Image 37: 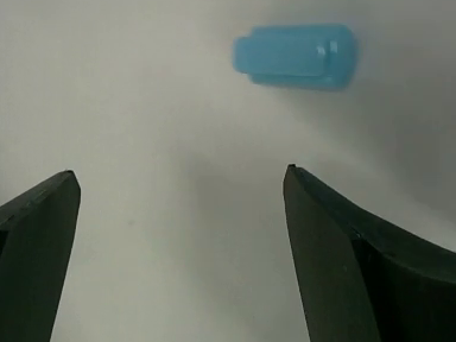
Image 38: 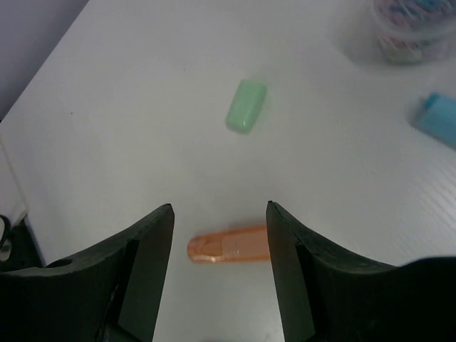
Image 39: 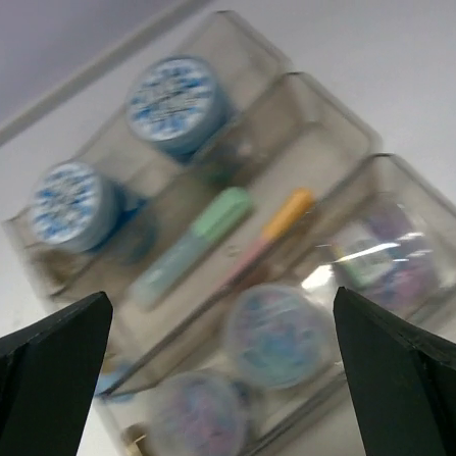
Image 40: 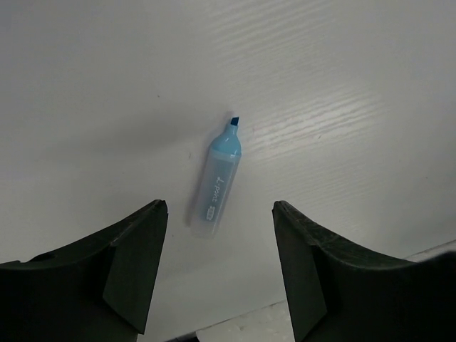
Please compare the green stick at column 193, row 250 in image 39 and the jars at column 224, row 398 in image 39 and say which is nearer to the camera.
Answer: the jars
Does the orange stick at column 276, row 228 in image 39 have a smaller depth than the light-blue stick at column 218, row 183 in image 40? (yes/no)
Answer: no
